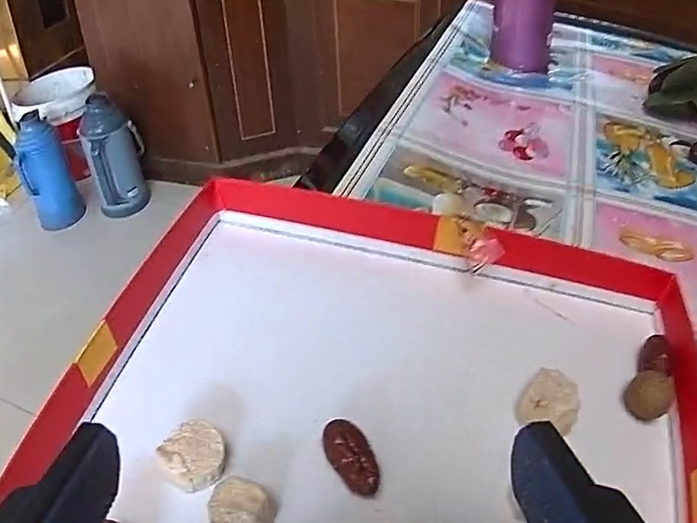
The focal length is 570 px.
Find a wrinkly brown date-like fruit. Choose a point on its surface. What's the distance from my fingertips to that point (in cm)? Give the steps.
Where the fingertips would meet: pixel (311, 427), depth: about 13.1 cm
Wrinkly brown date-like fruit: pixel (347, 448), depth: about 20.3 cm
Forward = object depth - fingertip depth = 20.3 - 13.1 = 7.2 cm
Right of the fingertips: about 1.3 cm
Down from the fingertips: about 2.7 cm
Total distance = sqrt(forward^2 + right^2 + down^2) = sqrt(7.2^2 + 1.3^2 + 2.7^2) = 7.8 cm
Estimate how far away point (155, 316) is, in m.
0.273
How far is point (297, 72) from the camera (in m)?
1.540
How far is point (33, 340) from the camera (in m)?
1.309
